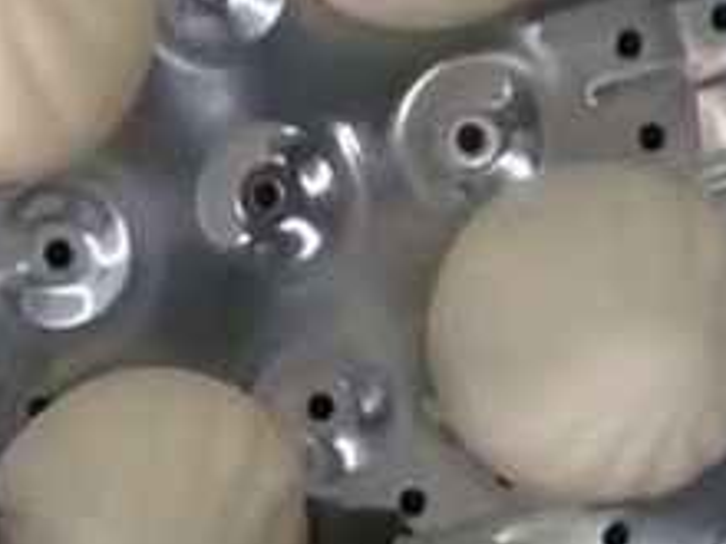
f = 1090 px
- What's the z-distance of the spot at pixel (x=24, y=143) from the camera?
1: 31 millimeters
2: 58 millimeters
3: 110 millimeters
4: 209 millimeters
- 4
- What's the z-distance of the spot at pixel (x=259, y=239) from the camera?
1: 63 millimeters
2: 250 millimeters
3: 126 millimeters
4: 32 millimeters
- 2
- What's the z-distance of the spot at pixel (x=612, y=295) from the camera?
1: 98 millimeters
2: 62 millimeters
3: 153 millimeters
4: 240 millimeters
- 4
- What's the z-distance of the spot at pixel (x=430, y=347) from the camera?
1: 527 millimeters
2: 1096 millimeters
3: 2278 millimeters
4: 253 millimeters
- 4
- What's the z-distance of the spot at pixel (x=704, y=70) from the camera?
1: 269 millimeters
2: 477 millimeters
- 1
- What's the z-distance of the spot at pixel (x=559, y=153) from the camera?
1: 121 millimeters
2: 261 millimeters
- 2
